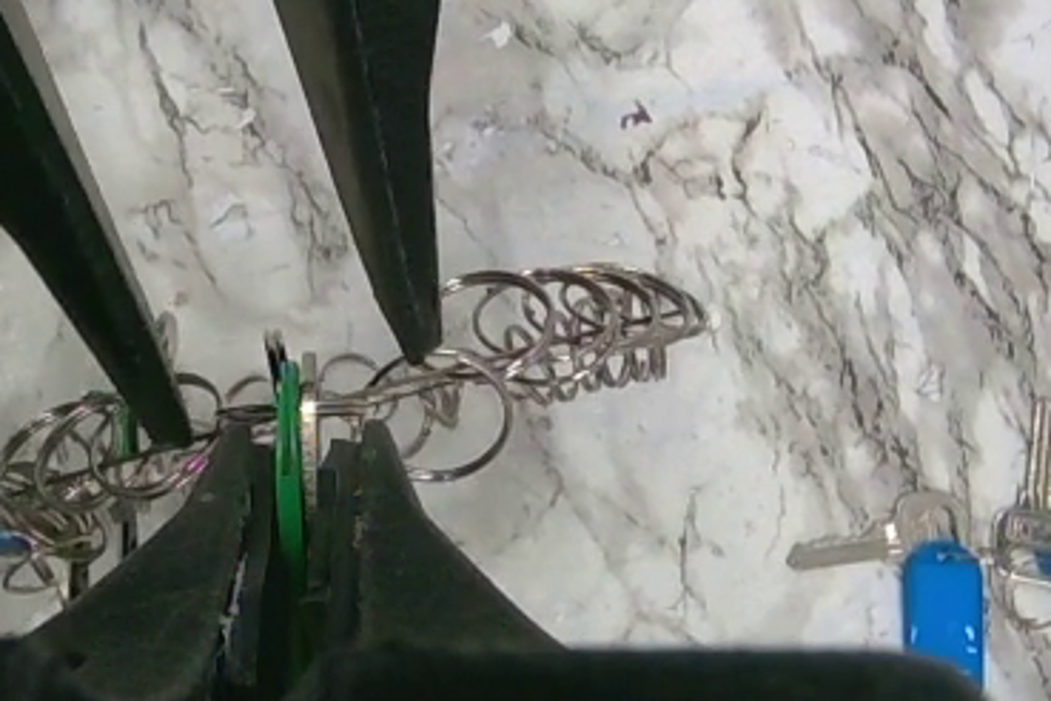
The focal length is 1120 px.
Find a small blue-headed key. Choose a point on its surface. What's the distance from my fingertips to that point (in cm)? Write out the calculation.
Where the fingertips would meet: pixel (329, 445), depth ≈ 14.9 cm
Small blue-headed key: pixel (944, 577), depth ≈ 31.1 cm
Forward = object depth - fingertip depth = 31.1 - 14.9 = 16.2 cm
Right of the fingertips ≈ 16.6 cm
Down from the fingertips ≈ 5.9 cm
Distance = sqrt(forward^2 + right^2 + down^2) = sqrt(16.2^2 + 16.6^2 + 5.9^2) = 23.9 cm
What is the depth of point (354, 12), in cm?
11.7
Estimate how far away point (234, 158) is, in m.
0.313
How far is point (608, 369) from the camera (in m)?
0.312
